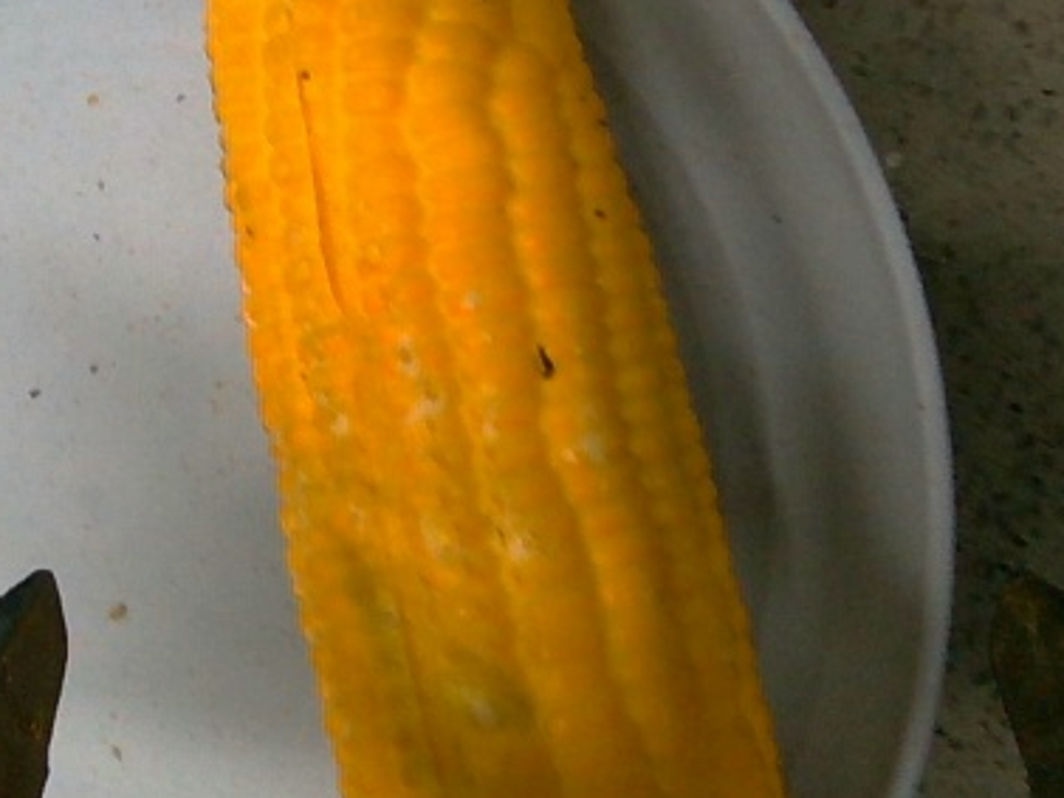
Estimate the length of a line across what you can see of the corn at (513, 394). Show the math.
True size: about 4.4 cm
Edge pixels: (272, 448), (677, 359)
Apparent size = sqrt((677 - 272)^2 + (448 - 359)^2) = 415 px
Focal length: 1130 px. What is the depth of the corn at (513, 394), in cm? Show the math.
Distance from the camera = focal length * true size / apparent size = 1130 * 4.4 / 415 = 12.0 cm
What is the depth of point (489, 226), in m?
0.112
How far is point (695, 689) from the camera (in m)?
0.112
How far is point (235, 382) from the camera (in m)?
0.158
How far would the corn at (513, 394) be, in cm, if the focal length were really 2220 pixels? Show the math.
Distance from the camera = focal length * true size / apparent size = 2220 * 4.4 / 415 = 23.5 cm
